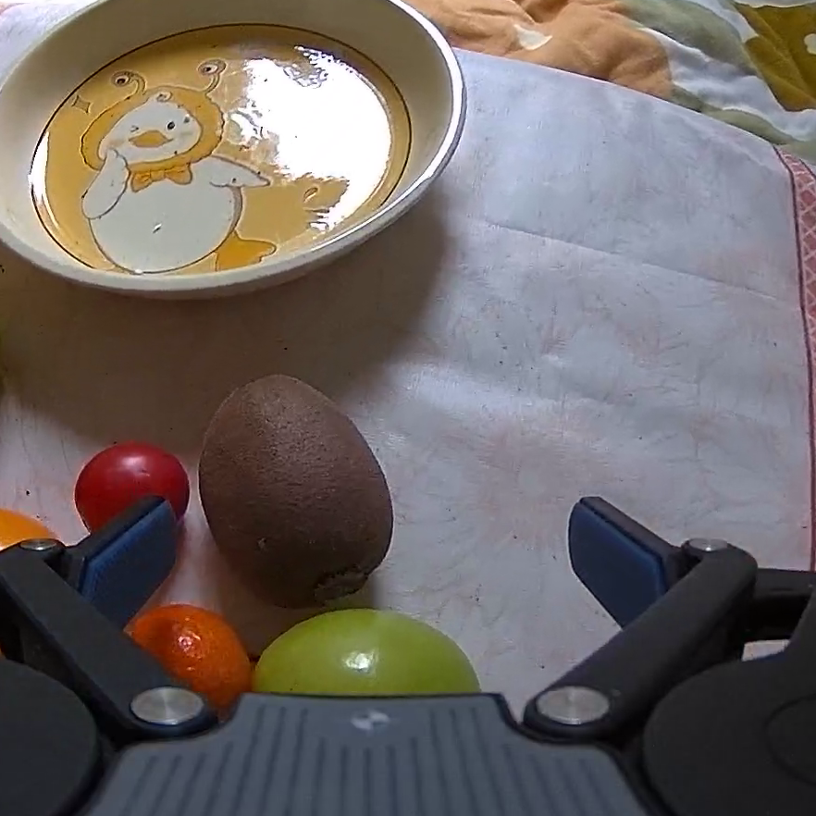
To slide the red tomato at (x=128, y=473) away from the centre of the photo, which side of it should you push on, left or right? right
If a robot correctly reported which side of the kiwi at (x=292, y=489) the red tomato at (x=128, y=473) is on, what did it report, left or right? left
